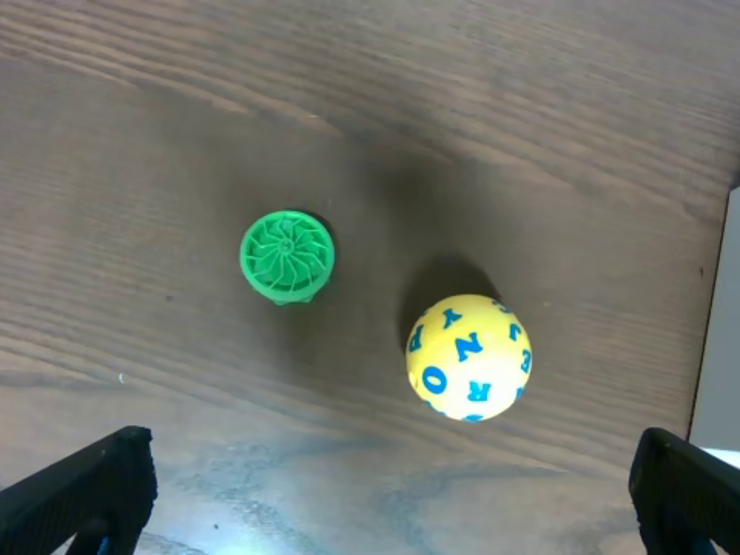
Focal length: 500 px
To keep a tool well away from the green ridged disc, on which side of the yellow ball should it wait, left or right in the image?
right
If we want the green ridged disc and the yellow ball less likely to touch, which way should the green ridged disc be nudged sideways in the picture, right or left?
left
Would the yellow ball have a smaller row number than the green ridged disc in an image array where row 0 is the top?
no
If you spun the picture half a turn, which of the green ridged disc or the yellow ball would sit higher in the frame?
the yellow ball
